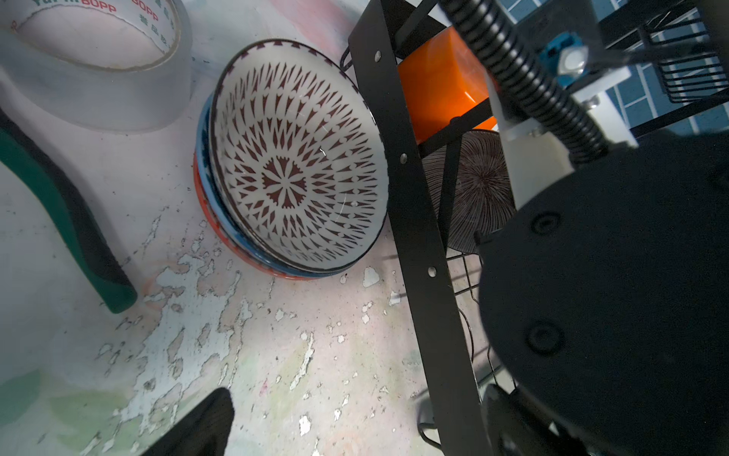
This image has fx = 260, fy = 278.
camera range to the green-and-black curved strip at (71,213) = 13.2 centimeters
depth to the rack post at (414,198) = 22.0 centimeters
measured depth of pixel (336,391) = 21.0 centimeters
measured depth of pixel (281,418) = 18.4 centimeters
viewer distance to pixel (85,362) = 13.6 centimeters
